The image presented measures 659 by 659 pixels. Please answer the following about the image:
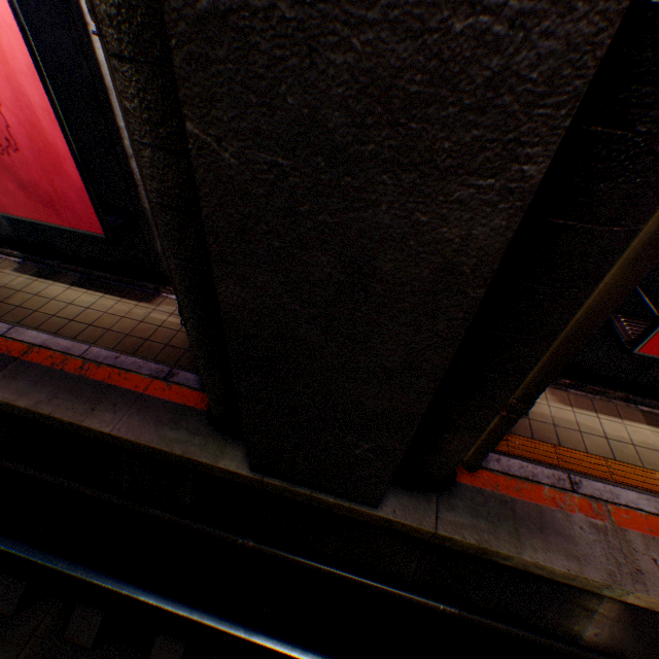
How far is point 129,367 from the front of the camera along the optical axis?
4.82 meters

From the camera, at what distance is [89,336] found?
5.19 meters

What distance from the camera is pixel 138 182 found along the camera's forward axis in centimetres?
486

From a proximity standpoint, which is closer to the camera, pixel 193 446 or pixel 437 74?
pixel 437 74

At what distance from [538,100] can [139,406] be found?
493 cm

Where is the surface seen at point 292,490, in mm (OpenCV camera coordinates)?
(-426, 1878, 3840)

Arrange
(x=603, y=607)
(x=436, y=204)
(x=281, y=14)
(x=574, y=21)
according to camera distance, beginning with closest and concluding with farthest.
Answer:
(x=574, y=21) < (x=281, y=14) < (x=436, y=204) < (x=603, y=607)

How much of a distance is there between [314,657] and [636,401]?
18.3 feet

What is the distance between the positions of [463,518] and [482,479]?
1.89ft

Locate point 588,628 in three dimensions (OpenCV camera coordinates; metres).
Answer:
(2.99, 3.45, 3.80)

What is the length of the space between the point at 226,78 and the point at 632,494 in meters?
5.79

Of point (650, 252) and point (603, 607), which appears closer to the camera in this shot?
point (650, 252)

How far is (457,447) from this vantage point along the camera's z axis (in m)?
3.27

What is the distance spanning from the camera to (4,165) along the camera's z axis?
14.5ft

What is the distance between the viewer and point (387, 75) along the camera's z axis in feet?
3.86

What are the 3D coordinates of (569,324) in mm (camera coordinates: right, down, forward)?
(1853, -36, 2539)

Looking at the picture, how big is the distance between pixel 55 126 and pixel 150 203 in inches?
93.0

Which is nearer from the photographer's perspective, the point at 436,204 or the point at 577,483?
the point at 436,204

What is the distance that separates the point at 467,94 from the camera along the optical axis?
3.79ft

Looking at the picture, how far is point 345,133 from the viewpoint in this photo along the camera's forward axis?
133 cm

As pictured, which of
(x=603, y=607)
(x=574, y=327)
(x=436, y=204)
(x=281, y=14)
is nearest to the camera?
(x=281, y=14)

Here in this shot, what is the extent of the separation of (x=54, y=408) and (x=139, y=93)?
4.21 meters

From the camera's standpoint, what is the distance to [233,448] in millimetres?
4066
